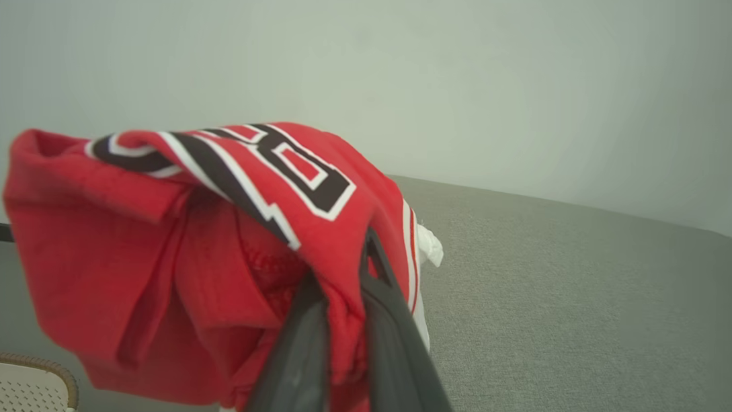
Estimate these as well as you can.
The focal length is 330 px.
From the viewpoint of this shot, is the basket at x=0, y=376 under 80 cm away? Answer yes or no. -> yes
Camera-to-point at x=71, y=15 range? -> Roughly 49.8 cm from the viewpoint.
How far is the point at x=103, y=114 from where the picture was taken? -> Maybe 57.7 cm.
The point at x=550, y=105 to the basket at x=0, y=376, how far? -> Roughly 90.7 cm.
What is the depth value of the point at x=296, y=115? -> The camera is 58.2 cm from the point at x=296, y=115.
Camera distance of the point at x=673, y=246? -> The depth is 57.0 cm.
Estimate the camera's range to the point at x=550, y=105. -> The point at x=550, y=105 sits about 57.4 cm away.
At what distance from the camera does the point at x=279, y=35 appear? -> 52.1 cm from the camera.
